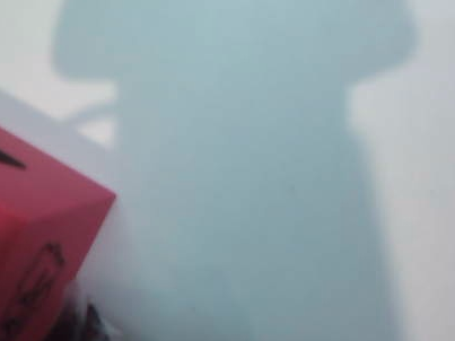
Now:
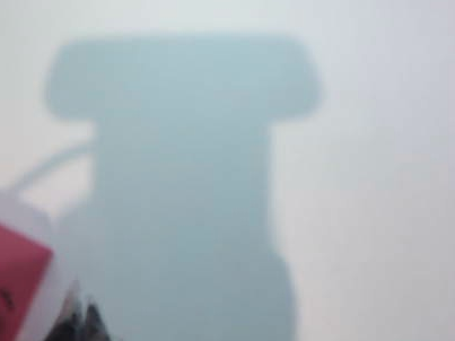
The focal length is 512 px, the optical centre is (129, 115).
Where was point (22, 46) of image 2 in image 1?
out of view
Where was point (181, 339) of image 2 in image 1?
[213, 286]
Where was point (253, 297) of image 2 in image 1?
[304, 237]
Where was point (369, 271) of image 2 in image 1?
out of view
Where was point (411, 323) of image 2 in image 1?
out of view
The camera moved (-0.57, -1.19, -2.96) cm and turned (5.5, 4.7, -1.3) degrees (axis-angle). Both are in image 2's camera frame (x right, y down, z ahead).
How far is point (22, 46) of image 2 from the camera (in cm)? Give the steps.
In image 1: out of view, so can't triangulate
Depth ≈ 16.4 cm
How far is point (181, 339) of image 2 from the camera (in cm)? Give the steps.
In image 1: (213, 286)
Lens distortion: small
Without the rotation = (213, 286) rotated by (-5.5, -4.7, 1.3) degrees = (168, 342)
Shift in x = 168 − 181 = -13 px
Pixels from centre = 168 − 129 = 39 px
Depth = (focal length × move right − pixels from centre × move ahead) ÷ shift = (512 × (-0.57) − 39 × (-2.96)) ÷ (-13) = (-291.84 − (-115.44)) ÷ (-13) = -176.4 ÷ (-13) = 13.6 cm
